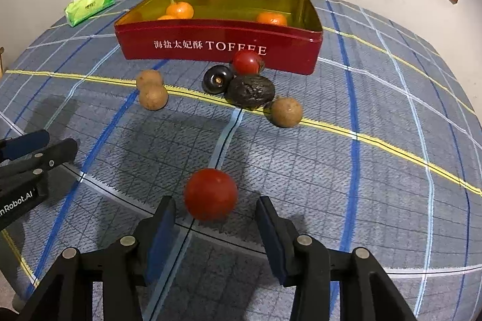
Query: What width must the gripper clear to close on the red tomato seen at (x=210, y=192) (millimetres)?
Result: 30 millimetres or so.
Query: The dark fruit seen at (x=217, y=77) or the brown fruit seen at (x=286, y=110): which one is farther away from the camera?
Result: the dark fruit
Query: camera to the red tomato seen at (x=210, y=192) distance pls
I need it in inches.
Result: It's roughly 4.3 inches from the lens.
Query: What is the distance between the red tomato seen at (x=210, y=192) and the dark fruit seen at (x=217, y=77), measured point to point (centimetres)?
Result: roughly 10.3 centimetres
